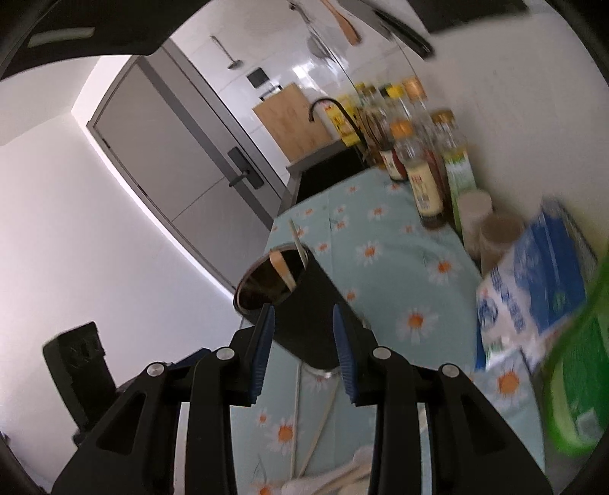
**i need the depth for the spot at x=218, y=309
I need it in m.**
1.785 metres.

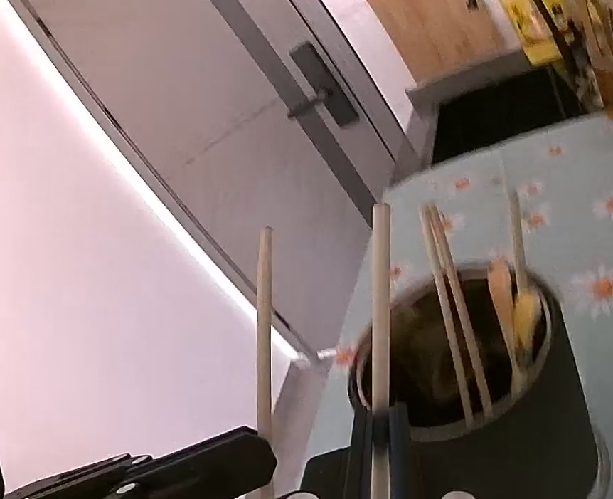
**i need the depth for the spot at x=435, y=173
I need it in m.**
0.720 metres.

